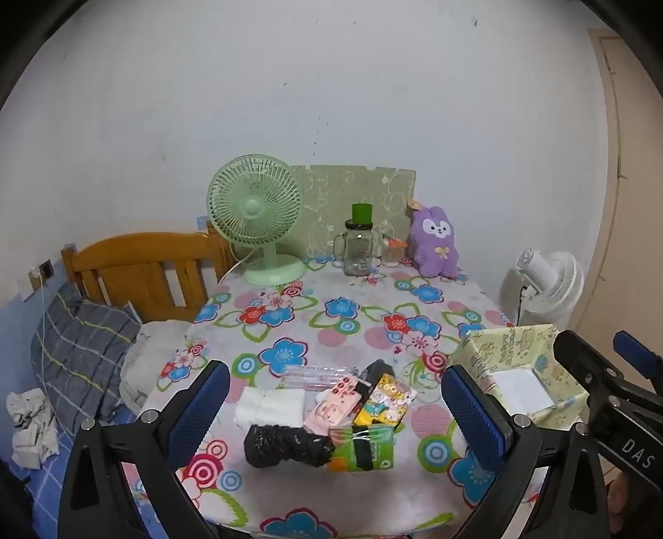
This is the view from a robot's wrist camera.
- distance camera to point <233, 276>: 67.3 cm
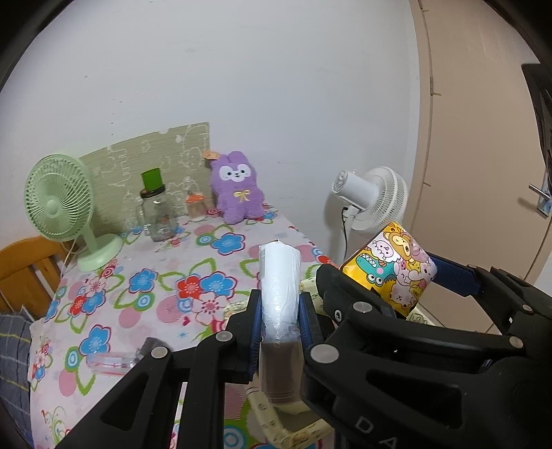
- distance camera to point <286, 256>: 12.4 cm
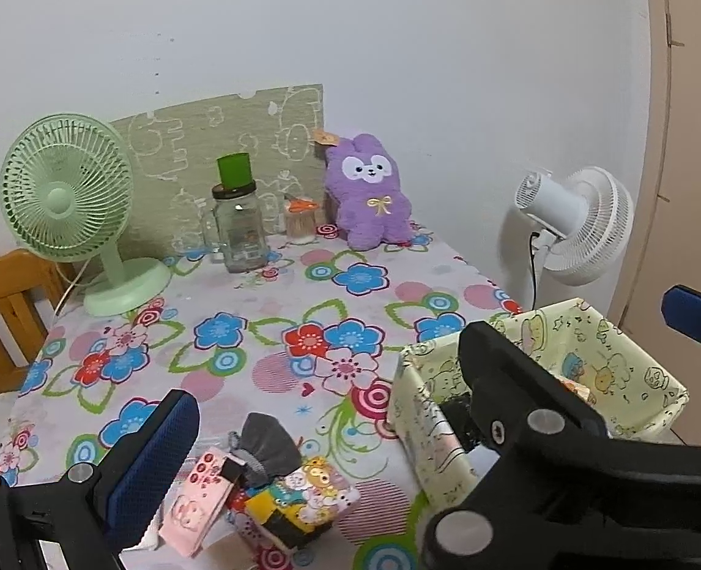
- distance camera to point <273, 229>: 73.3 cm
